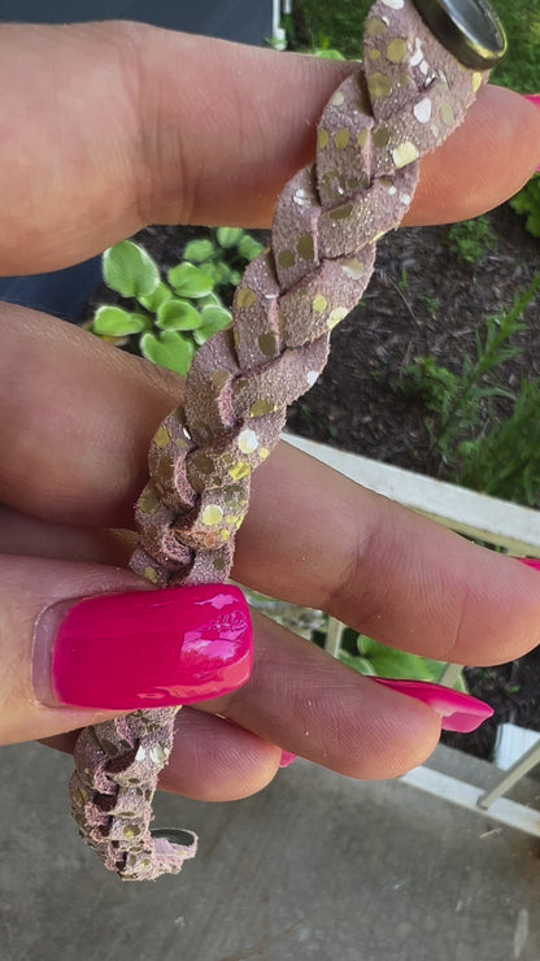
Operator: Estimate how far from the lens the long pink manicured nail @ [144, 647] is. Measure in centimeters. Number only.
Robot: 11.3
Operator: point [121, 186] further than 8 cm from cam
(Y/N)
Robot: Y
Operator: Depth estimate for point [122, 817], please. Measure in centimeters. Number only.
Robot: 13.5
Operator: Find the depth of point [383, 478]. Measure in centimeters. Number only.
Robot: 15.0
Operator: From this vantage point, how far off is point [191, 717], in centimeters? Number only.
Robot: 15.3
